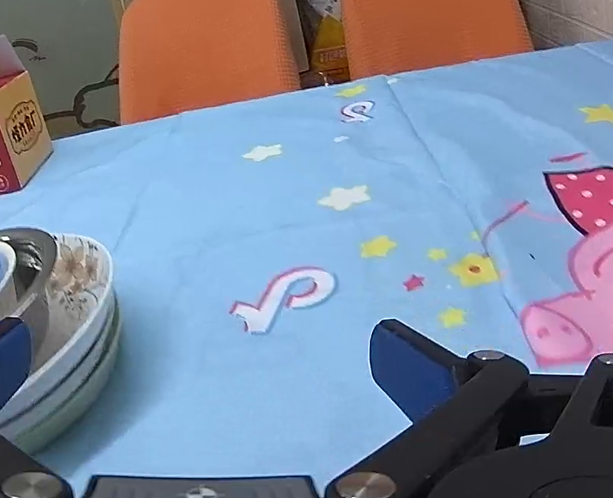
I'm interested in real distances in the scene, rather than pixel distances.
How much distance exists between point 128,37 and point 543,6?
0.945 metres

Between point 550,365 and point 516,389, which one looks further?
point 550,365

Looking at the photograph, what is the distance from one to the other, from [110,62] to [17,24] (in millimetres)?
336

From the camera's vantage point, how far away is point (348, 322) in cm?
28.9

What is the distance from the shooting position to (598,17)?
92.5 cm

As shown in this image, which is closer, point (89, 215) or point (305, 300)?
point (305, 300)

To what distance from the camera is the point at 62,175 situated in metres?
0.561

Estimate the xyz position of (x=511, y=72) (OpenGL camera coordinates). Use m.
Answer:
(0.231, 0.185, -0.578)

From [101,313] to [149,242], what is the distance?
15.5 cm

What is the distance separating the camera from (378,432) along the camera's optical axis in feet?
0.734

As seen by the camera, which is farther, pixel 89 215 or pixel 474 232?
pixel 89 215

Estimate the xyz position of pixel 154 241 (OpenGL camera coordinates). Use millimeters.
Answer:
(-109, 5, -400)

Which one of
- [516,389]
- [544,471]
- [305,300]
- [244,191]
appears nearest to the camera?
[544,471]

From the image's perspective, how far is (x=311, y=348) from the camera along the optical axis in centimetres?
27.6

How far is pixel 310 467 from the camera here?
0.213m

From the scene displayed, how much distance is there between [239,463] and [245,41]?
0.922m

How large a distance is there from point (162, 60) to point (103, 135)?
443 mm

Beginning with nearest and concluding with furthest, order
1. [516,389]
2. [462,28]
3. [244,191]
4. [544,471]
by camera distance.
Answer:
1. [544,471]
2. [516,389]
3. [244,191]
4. [462,28]

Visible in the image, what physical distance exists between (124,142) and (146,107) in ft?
1.648

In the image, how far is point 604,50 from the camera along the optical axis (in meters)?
0.593

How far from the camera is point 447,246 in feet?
1.082

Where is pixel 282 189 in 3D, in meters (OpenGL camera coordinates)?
(-0.018, 0.046, -0.437)

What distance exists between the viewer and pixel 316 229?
37.7cm
